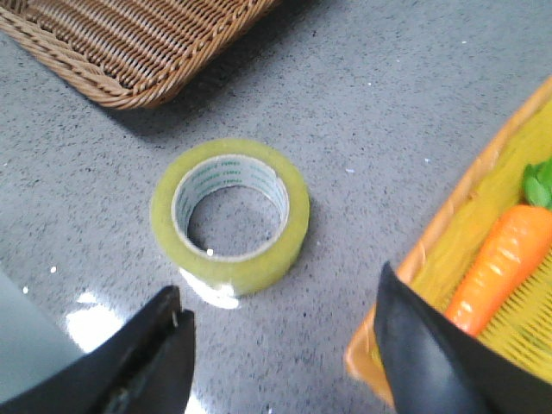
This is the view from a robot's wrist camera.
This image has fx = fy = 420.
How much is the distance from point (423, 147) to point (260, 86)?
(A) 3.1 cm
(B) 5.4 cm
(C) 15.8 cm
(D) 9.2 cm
(C) 15.8 cm
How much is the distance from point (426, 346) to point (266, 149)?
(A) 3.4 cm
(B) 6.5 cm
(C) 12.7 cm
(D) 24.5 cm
(D) 24.5 cm
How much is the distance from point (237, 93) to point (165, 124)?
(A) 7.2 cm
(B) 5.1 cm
(A) 7.2 cm
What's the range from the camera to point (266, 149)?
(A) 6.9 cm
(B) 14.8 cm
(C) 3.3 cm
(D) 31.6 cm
(D) 31.6 cm
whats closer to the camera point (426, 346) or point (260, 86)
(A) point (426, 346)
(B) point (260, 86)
(A) point (426, 346)
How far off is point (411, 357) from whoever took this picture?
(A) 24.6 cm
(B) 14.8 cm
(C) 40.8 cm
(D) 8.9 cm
(D) 8.9 cm
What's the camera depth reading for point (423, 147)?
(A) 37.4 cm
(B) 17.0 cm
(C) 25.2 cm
(A) 37.4 cm
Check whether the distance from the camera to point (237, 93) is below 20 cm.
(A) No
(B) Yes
(A) No
